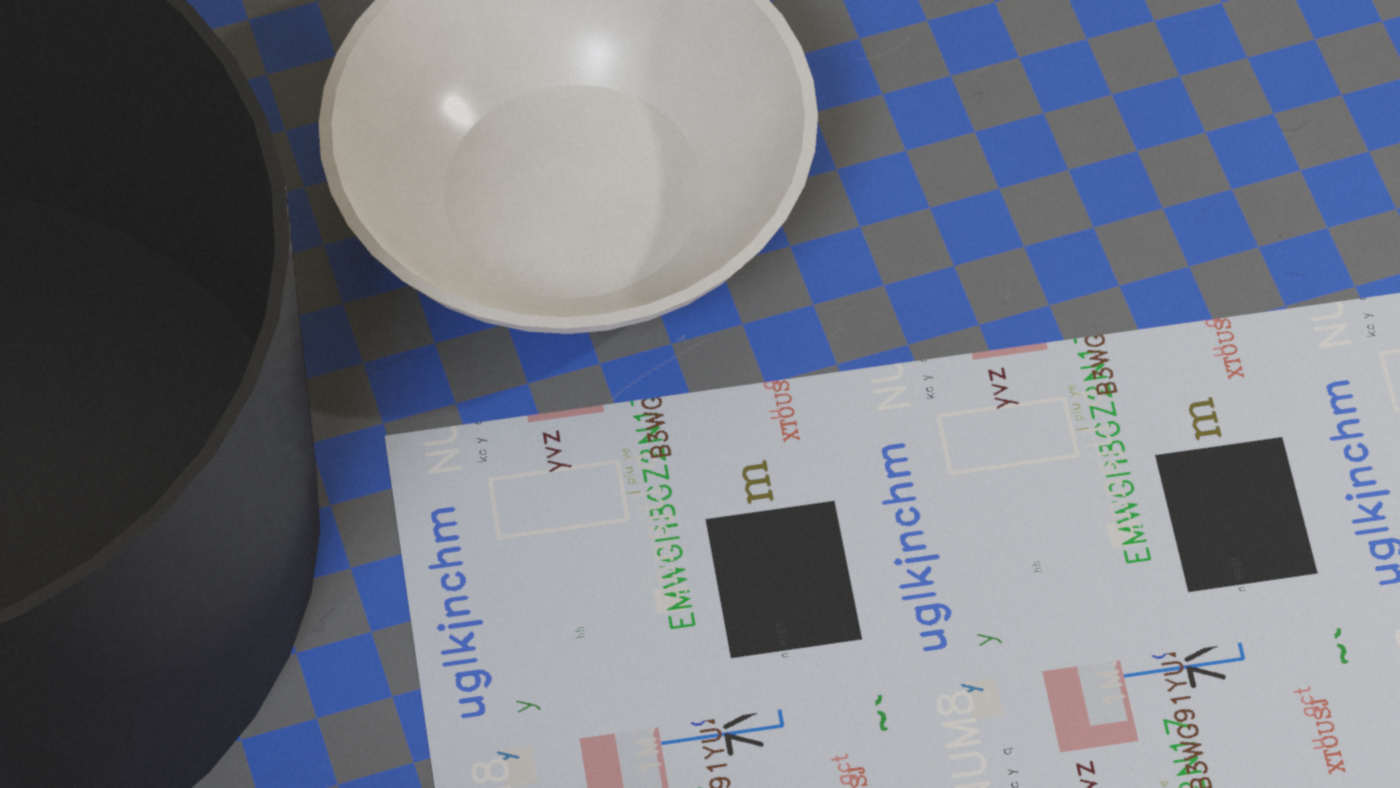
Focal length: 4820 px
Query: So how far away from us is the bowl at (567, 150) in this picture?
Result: roughly 45.6 inches
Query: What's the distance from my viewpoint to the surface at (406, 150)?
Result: roughly 45.3 inches
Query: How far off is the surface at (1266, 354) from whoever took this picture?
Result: roughly 44.4 inches
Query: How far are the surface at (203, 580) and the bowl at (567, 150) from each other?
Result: roughly 7.5 inches
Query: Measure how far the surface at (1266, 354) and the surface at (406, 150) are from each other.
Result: roughly 8.2 inches
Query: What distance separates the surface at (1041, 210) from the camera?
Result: roughly 45.3 inches
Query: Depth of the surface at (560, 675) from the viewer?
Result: roughly 42.8 inches
